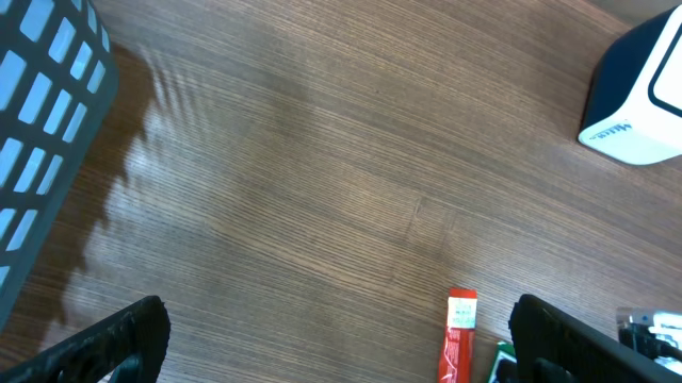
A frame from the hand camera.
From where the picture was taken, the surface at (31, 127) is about 18.4 centimetres away.
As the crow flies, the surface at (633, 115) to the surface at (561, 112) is 6.4 centimetres.
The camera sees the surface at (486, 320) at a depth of 31.3 centimetres.
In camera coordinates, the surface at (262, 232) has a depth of 28.9 centimetres.
